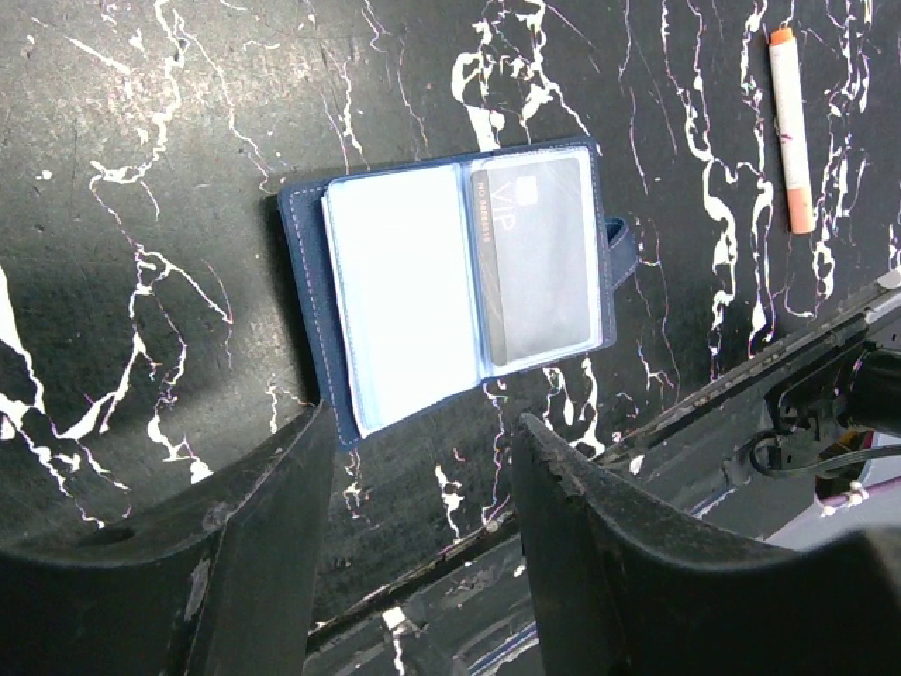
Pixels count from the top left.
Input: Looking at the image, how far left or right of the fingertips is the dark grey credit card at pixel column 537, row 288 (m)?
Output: 0.05m to the right
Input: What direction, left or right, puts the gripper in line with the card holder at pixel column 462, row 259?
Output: Right
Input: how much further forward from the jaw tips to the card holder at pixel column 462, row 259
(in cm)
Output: About 11cm
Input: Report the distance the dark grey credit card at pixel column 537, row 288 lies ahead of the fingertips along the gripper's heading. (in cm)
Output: About 11cm
